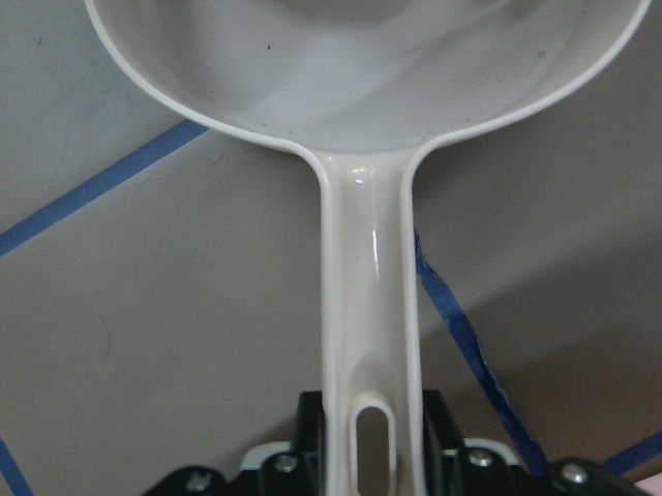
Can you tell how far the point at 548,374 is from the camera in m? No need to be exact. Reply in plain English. Maybe 0.22 metres.
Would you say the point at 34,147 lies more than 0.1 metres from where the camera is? Yes
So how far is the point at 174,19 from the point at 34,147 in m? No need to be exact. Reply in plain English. About 0.10 metres apart.
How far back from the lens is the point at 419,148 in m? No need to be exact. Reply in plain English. Maybe 0.16 metres.
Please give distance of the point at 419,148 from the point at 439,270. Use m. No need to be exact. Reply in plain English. The distance is about 0.08 metres.
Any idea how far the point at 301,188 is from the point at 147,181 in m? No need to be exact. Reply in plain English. Just about 0.08 metres.
